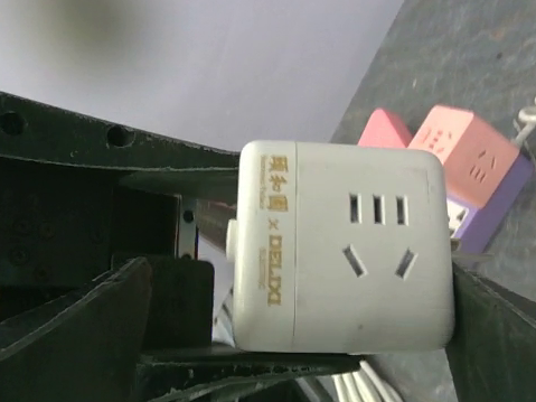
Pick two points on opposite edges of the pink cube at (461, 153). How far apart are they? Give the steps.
Real span ≈ 7.8 cm
Opposite edges: (422, 127), (501, 179)
Span in the image = √((501 − 422)² + (179 − 127)²) = 95 px
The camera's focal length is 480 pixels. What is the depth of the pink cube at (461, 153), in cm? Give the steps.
Distance = focal length × real span ÷ span in the image = 480 × 7.8 ÷ 95 = 39.4 cm
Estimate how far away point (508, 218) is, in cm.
41.9
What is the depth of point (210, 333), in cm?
20.9
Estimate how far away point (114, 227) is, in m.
0.195
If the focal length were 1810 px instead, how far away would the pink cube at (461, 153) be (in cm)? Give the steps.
Distance = focal length × real span ÷ span in the image = 1810 × 7.8 ÷ 95 = 148.6 cm
